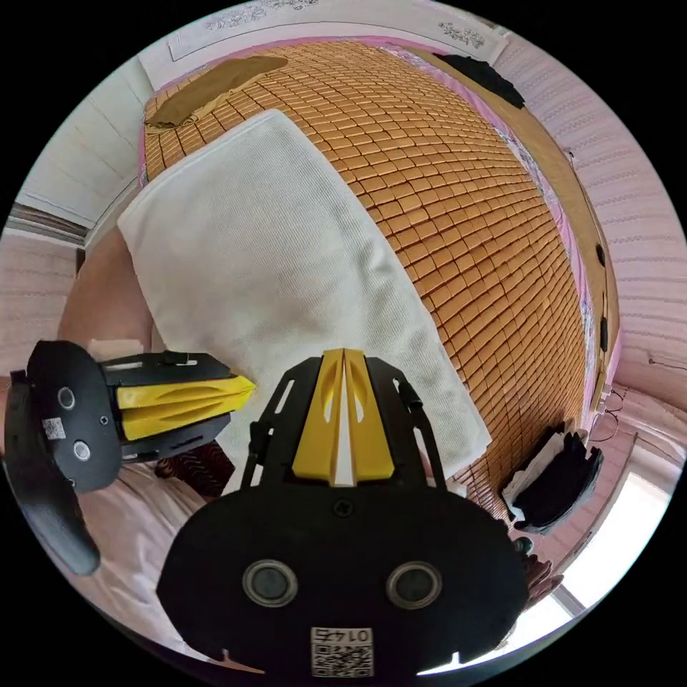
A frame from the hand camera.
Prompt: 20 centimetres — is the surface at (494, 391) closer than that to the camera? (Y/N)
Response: N

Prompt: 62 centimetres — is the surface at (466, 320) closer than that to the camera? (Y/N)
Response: Y

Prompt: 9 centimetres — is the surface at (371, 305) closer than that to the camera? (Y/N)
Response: N

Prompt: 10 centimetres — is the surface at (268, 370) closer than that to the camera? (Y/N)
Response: N

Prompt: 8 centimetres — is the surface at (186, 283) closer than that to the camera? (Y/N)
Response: N

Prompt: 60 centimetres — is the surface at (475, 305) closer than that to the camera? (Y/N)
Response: Y

